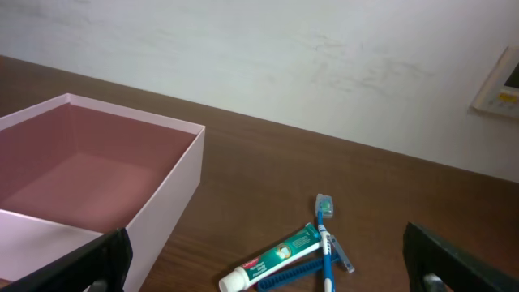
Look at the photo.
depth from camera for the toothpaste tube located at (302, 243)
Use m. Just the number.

0.31

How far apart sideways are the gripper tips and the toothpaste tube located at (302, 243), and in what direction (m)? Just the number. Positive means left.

-0.05

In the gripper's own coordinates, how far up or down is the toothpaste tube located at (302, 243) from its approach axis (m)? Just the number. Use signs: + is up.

-0.16

